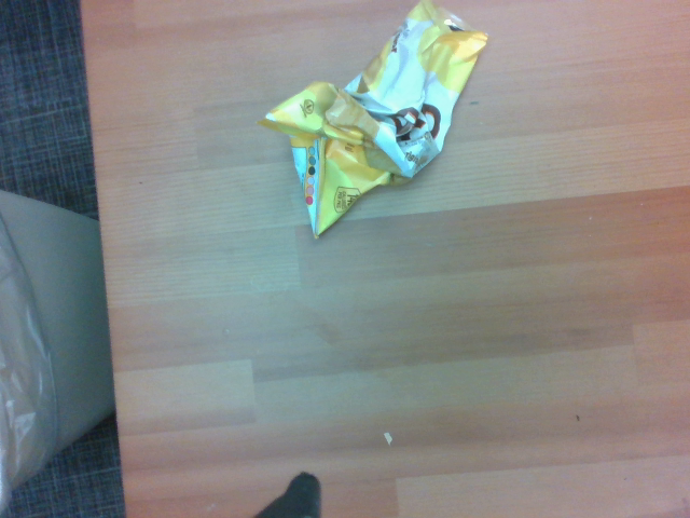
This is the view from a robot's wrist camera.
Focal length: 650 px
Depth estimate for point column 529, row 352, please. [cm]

Roughly 41.4 cm.

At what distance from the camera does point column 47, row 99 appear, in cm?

81.8 cm from the camera.

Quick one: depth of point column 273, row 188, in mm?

It's about 426 mm away.

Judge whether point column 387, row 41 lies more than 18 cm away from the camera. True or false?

true

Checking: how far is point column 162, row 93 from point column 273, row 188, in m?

The distance is about 0.097 m.

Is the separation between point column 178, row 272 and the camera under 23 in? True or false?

true

